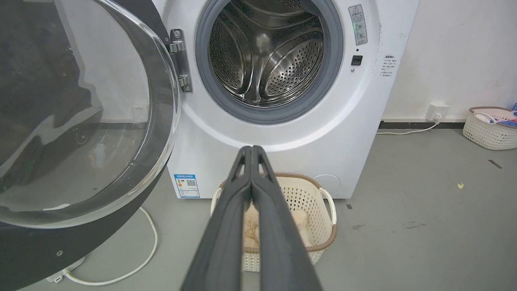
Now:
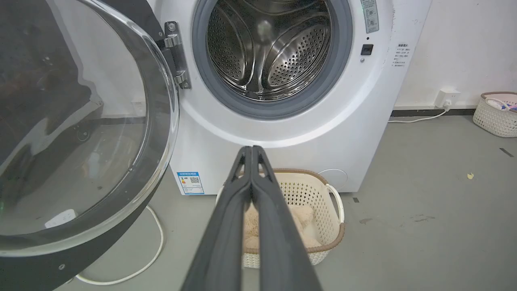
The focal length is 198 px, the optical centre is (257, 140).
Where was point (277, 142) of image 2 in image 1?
[273, 146]
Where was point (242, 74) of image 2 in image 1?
[241, 83]
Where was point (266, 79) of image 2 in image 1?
[263, 89]
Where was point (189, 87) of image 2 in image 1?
[190, 91]
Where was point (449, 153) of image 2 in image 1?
[440, 164]
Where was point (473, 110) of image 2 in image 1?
[463, 123]
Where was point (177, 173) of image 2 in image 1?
[174, 176]
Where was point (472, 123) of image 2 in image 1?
[462, 136]
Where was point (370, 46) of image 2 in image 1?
[360, 57]
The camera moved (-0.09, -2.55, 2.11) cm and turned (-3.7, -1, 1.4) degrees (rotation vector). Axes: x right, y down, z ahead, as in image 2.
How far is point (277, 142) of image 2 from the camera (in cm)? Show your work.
In image 1: (273, 146)
Lens distortion: small
Without the rotation = (273, 146) rotated by (3.7, 1, -1.4) degrees = (276, 133)
Parallax in y = 133 - 142 = -9 px, too small to triangulate
Depth by eye ≈ 55.4 cm
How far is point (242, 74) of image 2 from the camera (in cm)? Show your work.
In image 1: (241, 83)
Lens distortion: small
Without the rotation = (241, 83) rotated by (3.7, 1, -1.4) degrees = (243, 69)
Parallax in y = 69 - 74 = -5 px, too small to triangulate
Depth by eye ≈ 80.7 cm
